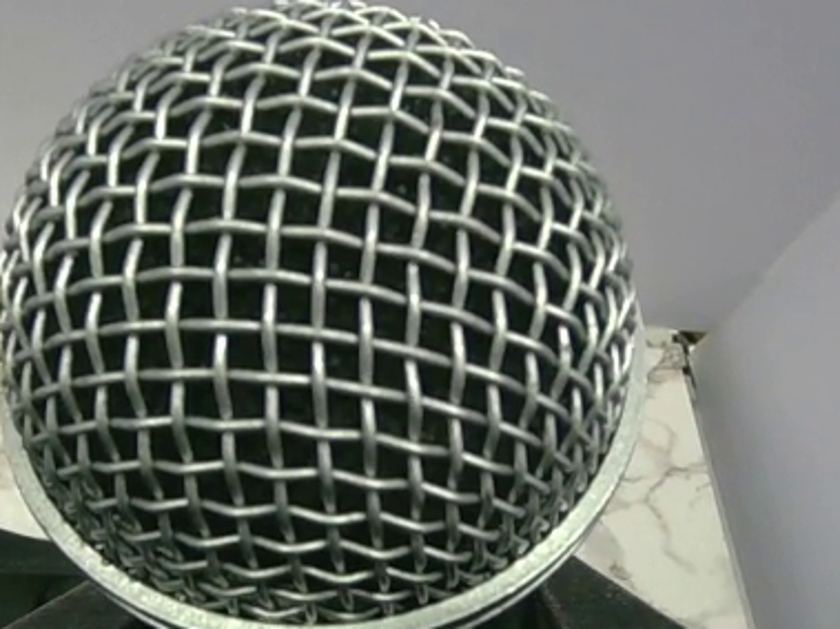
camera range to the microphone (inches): 2.6
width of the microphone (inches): 2.4
